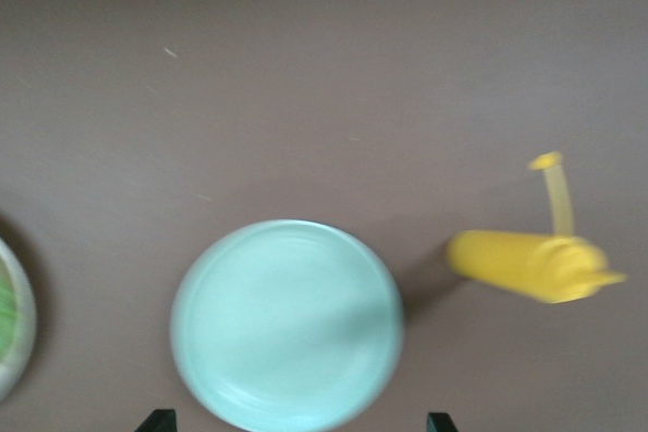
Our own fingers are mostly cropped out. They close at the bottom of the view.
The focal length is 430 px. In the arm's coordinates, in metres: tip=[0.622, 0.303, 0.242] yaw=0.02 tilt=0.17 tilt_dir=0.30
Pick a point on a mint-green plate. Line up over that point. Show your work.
Mint-green plate: at (285, 325)
Going straight down, the gripper lands at: (279, 312)
Gap right in the picture ≈ 0.006 m
Gap up in the picture ≈ -0.012 m
Picture right, in the arm's axes = (cos(yaw), sin(yaw)) = (cos(0.02), sin(0.02)) = (1.000, 0.020)
Picture up, in the arm's axes = (-sin(yaw), cos(yaw)) = (-0.020, 1.000)
Move = gap right × picture right + gap up × picture up = 0.006 × (1.000, 0.020) + (-0.012) × (-0.020, 1.000) = (0.006, -0.012) m
Target = tip + move = (0.622, 0.303) + (0.006, -0.012) = (0.628, 0.291) m
Distance to move = √(0.006² + (-0.012)²) = 0.013 m
Lined up before moving (within 0.02 m)? 0.013 < 0.02, so yes
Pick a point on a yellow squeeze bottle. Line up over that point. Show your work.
Yellow squeeze bottle: at (553, 269)
Going straight down, the gripper lands at: (279, 312)
Gap right in the picture ≈ 0.179 m
Gap up in the picture ≈ 0.047 m
Picture right, in the arm's axes = (cos(yaw), sin(yaw)) = (cos(0.02), sin(0.02)) = (1.000, 0.020)
Picture up, in the arm's axes = (-sin(yaw), cos(yaw)) = (-0.020, 1.000)
Move = gap right × picture right + gap up × picture up = 0.179 × (1.000, 0.020) + 0.047 × (-0.020, 1.000) = (0.178, 0.051) m
Target = tip + move = (0.622, 0.303) + (0.178, 0.051) = (0.800, 0.354) m
Distance to move = √(0.178² + 0.051²) = 0.185 m
Lined up before moving (within 0.02 m)? 0.185 ≥ 0.02, so no
